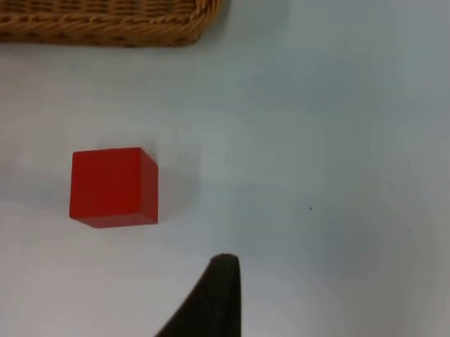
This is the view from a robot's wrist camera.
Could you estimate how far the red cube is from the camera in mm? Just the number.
352
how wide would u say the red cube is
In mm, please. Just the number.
65
